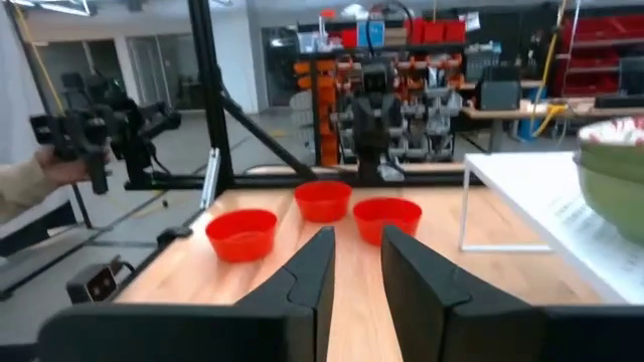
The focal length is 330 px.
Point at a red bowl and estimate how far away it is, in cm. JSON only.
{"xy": [378, 211], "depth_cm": 61.1}
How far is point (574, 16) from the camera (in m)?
2.693
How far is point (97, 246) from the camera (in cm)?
213.9
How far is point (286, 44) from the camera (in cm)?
417.6
